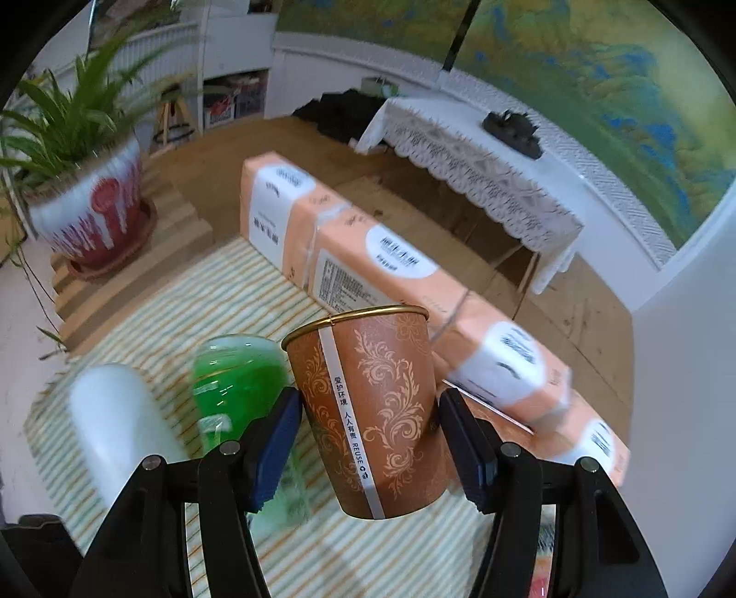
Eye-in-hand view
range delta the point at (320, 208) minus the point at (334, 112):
-83 cm
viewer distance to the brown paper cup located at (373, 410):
10 cm
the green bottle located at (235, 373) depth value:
14 cm
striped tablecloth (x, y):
(184, 295)
